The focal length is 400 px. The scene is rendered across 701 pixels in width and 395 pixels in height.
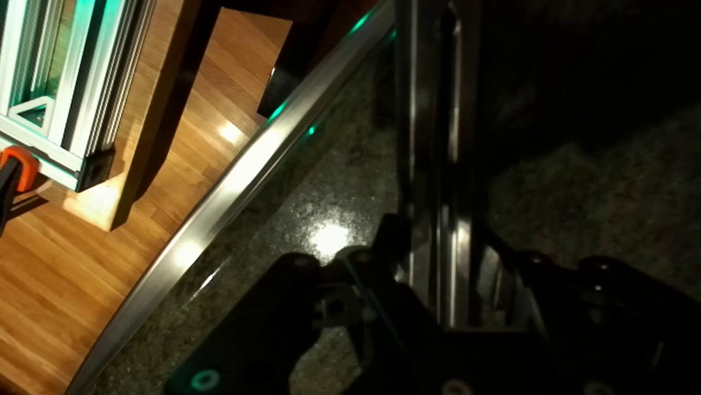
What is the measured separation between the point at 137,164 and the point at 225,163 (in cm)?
86.7

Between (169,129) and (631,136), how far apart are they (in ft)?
1.449

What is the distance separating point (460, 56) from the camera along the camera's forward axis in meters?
0.156

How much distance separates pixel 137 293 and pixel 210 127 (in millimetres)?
998

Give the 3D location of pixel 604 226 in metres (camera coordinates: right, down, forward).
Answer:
(0.121, 0.013, 0.195)

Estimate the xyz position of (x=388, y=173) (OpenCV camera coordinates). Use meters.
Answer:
(0.017, -0.013, 0.202)

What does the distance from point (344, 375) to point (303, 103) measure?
0.171 m

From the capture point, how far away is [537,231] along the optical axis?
0.660 ft

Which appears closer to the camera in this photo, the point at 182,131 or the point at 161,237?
the point at 182,131

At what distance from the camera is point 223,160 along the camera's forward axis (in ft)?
4.144

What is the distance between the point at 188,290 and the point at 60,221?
5.062ft

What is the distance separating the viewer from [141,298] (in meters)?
0.311

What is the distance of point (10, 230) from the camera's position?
59.36 inches

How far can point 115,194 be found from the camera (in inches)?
16.68

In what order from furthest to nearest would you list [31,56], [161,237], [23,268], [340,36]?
[23,268] > [161,237] > [340,36] > [31,56]

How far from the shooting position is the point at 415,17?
0.152 m

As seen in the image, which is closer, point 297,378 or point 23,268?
point 297,378

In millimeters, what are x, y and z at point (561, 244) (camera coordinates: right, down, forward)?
(104, 23, 202)

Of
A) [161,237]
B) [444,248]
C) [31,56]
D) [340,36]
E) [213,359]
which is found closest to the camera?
[213,359]

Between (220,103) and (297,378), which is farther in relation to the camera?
(220,103)

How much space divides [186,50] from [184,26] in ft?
0.113

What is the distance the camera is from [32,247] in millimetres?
1525

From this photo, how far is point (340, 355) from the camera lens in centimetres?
25.0
